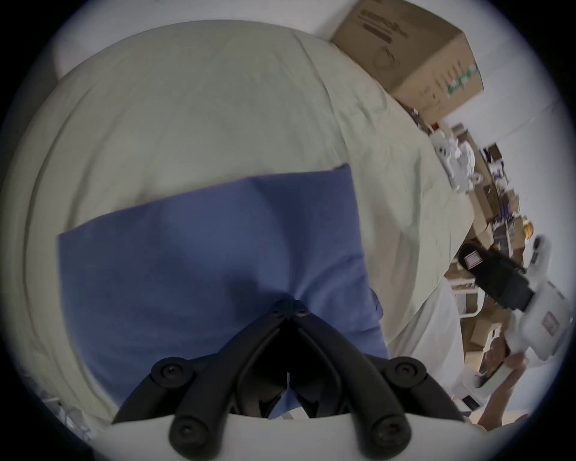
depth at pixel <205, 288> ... 114mm
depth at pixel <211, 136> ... 146mm
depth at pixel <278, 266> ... 136mm
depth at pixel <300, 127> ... 190mm
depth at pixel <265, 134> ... 169mm
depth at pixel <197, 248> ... 117mm
